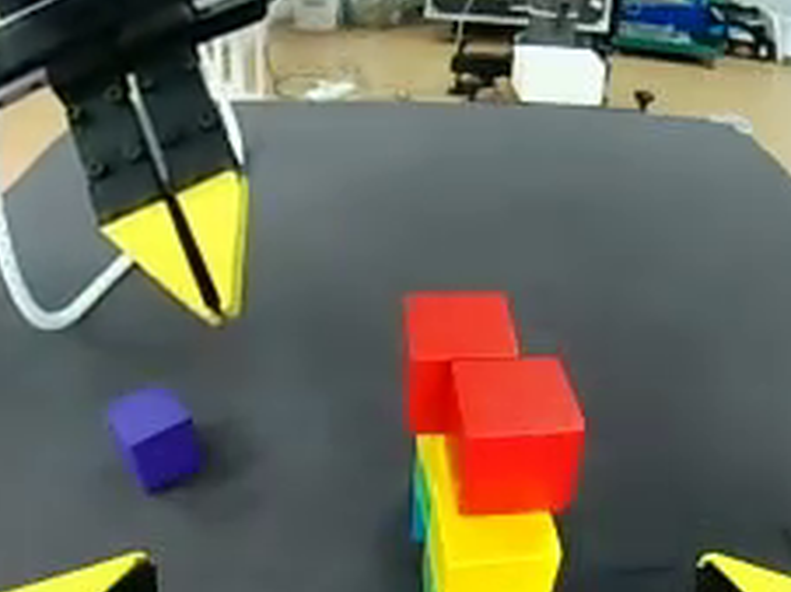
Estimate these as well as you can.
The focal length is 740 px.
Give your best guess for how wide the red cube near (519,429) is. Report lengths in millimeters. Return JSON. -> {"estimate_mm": 33}
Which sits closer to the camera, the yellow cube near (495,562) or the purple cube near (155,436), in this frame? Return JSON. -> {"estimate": "yellow cube"}
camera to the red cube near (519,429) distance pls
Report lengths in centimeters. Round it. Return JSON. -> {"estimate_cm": 18}
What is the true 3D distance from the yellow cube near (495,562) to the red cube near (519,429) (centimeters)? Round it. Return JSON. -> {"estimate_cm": 4}
